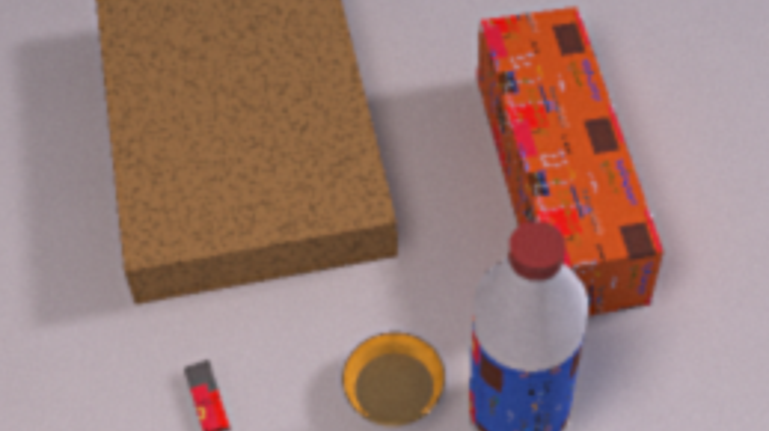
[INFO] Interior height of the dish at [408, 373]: 0.6 inches
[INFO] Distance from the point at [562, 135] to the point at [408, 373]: 7.5 inches
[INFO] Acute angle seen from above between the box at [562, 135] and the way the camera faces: 8 degrees
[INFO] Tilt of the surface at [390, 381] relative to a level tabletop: 0 degrees
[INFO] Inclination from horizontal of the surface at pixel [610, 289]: 90 degrees
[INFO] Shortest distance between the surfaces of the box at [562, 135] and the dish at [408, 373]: 3.1 inches
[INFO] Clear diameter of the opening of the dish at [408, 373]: 2.5 inches
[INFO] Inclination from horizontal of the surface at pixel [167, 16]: 0 degrees
